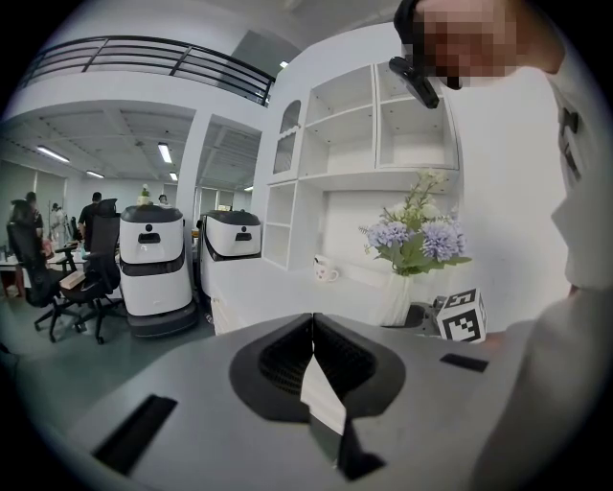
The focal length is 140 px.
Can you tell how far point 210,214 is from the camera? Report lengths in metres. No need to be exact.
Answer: 1.15 metres.
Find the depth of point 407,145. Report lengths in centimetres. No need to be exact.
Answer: Its depth is about 54 centimetres.
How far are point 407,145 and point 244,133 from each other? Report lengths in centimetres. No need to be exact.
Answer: About 211 centimetres apart.
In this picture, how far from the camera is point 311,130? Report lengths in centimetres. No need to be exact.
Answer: I'd say 68 centimetres.
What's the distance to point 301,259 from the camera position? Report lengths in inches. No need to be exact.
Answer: It's 33 inches away.
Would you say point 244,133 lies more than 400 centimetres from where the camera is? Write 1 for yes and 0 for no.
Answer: 0
